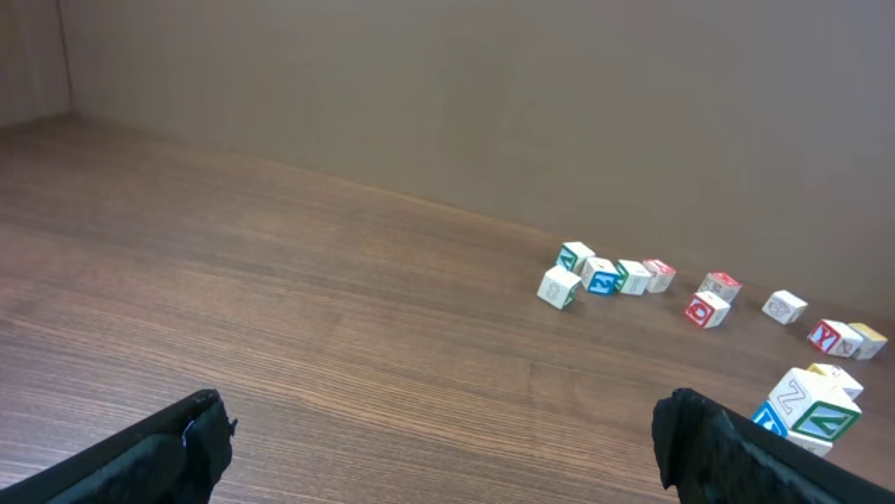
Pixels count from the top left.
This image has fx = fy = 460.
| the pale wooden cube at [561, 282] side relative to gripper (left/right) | Right. |
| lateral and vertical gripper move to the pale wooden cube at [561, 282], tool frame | Right by 0.11 meters; down by 0.16 meters. |
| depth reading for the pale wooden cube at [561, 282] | 0.46 meters. |
